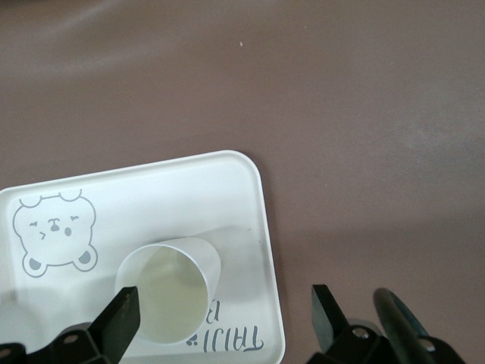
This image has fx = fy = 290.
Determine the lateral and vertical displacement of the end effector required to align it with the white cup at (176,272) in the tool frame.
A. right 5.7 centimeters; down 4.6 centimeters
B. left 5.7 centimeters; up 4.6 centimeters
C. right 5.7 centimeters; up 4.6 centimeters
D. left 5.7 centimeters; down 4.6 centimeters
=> D. left 5.7 centimeters; down 4.6 centimeters
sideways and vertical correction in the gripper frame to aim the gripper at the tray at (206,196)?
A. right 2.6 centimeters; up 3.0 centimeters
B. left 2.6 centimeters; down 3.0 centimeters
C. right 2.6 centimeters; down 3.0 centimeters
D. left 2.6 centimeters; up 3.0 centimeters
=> D. left 2.6 centimeters; up 3.0 centimeters
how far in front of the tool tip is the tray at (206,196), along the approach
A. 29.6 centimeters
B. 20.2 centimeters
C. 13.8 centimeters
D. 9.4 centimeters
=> C. 13.8 centimeters
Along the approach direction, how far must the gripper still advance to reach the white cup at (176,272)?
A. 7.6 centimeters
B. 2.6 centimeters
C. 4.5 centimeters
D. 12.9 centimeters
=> D. 12.9 centimeters
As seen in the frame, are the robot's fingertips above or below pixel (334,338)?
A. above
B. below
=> A. above
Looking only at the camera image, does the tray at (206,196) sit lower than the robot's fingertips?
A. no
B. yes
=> A. no
